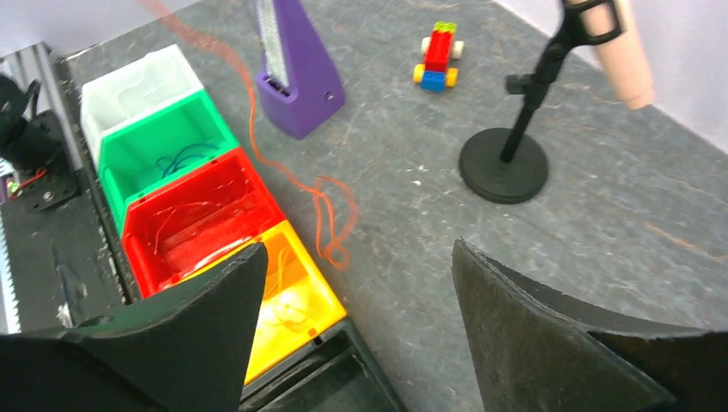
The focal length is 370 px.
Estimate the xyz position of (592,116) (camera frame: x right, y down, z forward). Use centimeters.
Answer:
(33.0, -12.9, 52.7)

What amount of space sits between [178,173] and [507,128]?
0.427 meters

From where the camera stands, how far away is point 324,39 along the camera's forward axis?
0.650 meters

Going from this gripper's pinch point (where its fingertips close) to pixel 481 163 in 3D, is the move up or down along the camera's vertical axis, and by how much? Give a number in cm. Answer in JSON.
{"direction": "up", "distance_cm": 7.3}

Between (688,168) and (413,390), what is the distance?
1.477ft

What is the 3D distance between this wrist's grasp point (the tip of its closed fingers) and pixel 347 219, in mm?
326

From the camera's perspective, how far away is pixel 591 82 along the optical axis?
557 millimetres

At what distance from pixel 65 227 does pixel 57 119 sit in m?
0.219

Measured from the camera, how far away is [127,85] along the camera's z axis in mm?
540

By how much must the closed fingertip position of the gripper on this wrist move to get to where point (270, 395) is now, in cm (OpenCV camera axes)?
(-8.8, 16.7, 21.0)

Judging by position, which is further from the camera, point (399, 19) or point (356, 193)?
point (399, 19)

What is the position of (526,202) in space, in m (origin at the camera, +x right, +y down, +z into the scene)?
(0.208, -0.006, 0.468)

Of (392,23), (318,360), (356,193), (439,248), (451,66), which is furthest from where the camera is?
(392,23)

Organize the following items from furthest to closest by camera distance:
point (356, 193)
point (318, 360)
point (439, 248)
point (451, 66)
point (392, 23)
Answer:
point (392, 23) > point (451, 66) > point (356, 193) > point (439, 248) > point (318, 360)

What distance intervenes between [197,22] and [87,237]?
1.474 ft

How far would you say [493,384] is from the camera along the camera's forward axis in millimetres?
105

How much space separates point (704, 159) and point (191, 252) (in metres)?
0.672

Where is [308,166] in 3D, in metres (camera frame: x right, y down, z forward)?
(-0.075, -0.055, 0.520)

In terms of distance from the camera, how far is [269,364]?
322mm

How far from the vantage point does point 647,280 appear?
411 mm

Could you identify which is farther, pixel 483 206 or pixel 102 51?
pixel 102 51

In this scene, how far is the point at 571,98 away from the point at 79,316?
2.348 feet

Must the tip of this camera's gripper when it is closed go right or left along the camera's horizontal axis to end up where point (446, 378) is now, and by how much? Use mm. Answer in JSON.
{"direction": "right", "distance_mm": 88}

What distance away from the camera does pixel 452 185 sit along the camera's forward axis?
0.487m

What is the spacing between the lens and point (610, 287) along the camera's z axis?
1.346ft

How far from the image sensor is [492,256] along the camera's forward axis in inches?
17.22

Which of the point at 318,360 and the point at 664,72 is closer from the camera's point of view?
the point at 318,360
